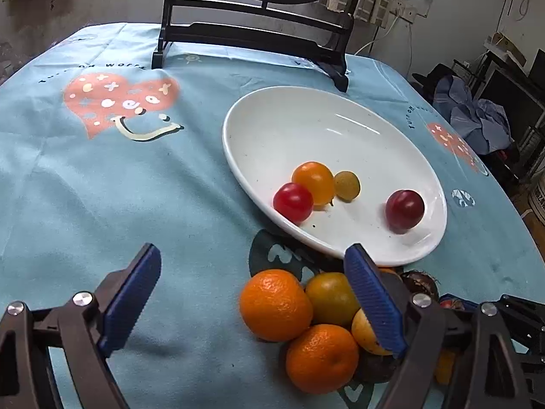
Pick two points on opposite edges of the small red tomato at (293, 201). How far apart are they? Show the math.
Actual size ≈ 3.1 cm
Edges: (278, 189), (310, 214)
Size in pixels = √((310 - 278)² + (214 - 189)²) = 41 px
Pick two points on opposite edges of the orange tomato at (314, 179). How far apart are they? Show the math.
Actual size ≈ 4.0 cm
Edges: (301, 164), (331, 200)
Size in pixels = √((331 - 301)² + (200 - 164)²) = 47 px
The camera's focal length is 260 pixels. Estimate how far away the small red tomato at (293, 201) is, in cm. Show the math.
Distance = focal length × actual size / size in pixels = 260 × 3.1 / 41 = 19.7 cm
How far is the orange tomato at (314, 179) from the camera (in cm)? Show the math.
Distance = focal length × actual size / size in pixels = 260 × 4.0 / 47 = 22.1 cm
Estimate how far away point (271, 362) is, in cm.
13.5
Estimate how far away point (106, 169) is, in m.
0.211
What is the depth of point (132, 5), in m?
0.832
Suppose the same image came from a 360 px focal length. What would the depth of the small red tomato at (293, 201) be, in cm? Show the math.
Distance = focal length × actual size / size in pixels = 360 × 3.1 / 41 = 27.2 cm
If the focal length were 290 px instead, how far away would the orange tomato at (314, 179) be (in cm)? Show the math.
Distance = focal length × actual size / size in pixels = 290 × 4.0 / 47 = 24.7 cm
